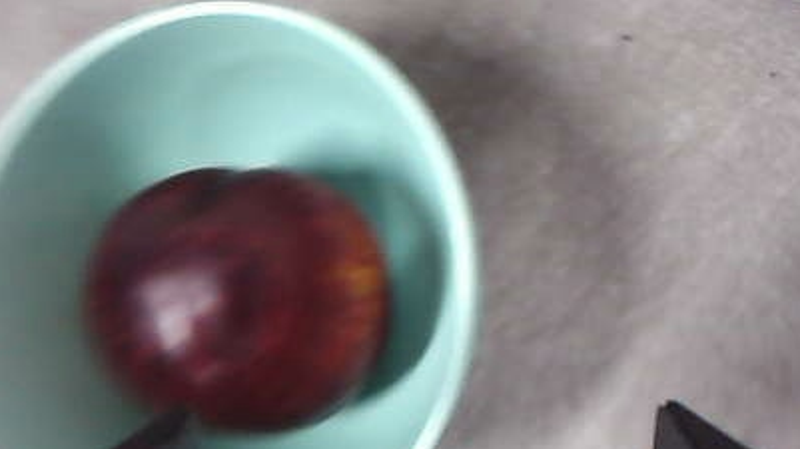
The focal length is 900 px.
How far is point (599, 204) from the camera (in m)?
0.213
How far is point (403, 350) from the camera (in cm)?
21.3
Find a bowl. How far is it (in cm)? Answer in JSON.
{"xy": [32, 162], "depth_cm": 19.4}
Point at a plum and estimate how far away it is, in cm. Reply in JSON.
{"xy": [240, 296], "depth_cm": 17.4}
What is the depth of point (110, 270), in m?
0.183
